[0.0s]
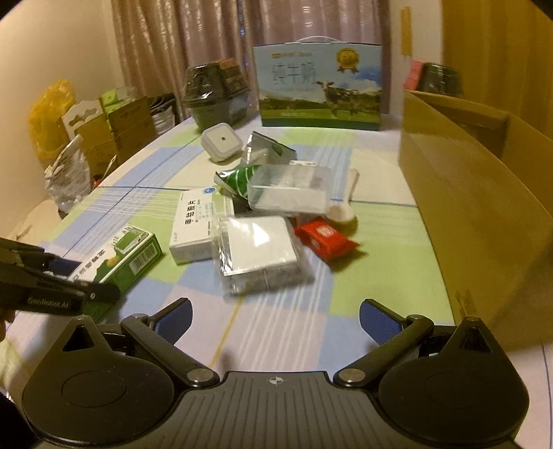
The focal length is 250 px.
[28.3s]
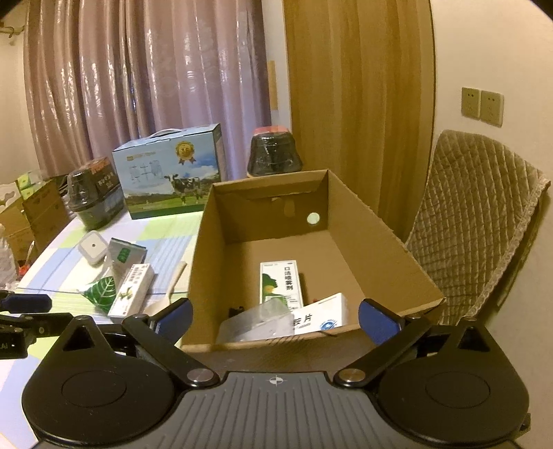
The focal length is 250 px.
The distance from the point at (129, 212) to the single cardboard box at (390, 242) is 64.2 cm.
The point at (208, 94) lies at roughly 130.4 cm from the camera.
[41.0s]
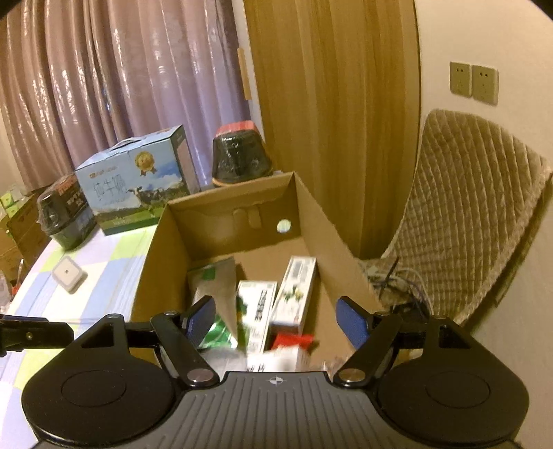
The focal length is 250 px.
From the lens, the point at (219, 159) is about 49.0 cm away.
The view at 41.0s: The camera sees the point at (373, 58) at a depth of 55.6 cm.
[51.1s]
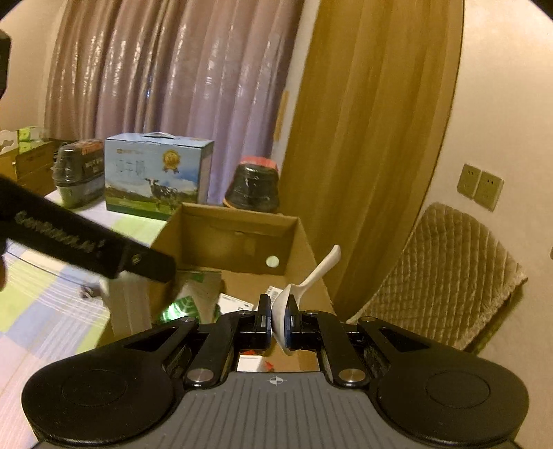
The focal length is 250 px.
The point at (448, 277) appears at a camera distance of 55.2 cm.
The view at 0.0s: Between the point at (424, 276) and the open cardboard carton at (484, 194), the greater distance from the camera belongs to the point at (424, 276).
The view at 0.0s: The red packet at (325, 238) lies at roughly 23.5 cm from the camera.
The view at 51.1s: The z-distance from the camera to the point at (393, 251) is 88.5 cm.
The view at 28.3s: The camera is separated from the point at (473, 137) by 50.7 cm.
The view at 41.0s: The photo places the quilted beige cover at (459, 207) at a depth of 51.9 cm.
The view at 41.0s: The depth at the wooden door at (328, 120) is 66.0 cm.
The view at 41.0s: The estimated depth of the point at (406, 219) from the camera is 75.7 cm.
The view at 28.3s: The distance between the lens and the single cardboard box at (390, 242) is 26.3 cm.
